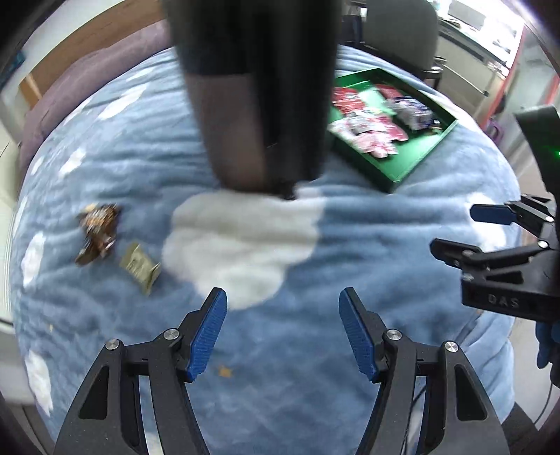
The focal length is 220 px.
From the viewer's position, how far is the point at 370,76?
0.351m

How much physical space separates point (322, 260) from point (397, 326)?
105mm

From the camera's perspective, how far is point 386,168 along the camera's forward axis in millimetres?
255

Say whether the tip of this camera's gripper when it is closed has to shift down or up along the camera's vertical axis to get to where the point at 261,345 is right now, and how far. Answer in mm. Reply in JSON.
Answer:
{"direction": "down", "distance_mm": 67}

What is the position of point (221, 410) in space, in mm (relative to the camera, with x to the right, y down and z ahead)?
(-59, 172, 155)

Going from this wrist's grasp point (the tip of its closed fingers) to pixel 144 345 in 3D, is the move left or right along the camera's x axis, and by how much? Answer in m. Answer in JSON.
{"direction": "left", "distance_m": 0.056}

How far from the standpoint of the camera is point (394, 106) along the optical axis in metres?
0.289

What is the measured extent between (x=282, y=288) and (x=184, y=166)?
0.675 ft

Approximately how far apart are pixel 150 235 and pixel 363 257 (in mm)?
241

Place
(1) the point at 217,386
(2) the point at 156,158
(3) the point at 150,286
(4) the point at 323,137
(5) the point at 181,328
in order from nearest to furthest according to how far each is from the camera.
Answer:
(5) the point at 181,328 → (4) the point at 323,137 → (1) the point at 217,386 → (3) the point at 150,286 → (2) the point at 156,158

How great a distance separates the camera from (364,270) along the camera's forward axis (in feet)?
0.665

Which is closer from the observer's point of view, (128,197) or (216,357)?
(216,357)

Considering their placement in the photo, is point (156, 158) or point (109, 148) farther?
point (109, 148)

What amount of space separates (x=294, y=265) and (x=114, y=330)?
228 mm

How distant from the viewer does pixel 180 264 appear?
210 mm

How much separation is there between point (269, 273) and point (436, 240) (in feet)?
0.508

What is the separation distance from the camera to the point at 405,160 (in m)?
0.261

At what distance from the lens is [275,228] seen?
0.218m

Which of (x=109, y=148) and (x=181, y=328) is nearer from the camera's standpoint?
(x=181, y=328)

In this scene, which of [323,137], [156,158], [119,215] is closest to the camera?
[323,137]

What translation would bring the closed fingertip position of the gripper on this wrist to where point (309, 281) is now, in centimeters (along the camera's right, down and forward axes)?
(2.8, 1.0, 7.3)

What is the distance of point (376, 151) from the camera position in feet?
0.838

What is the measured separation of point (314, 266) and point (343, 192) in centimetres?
9.1

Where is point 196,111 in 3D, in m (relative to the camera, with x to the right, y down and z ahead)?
(-0.078, -0.115, 0.164)

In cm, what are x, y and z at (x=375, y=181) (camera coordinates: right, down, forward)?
(11.7, -6.7, 24.2)

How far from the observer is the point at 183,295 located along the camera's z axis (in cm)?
19.7

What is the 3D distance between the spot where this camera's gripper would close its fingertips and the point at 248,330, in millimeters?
84
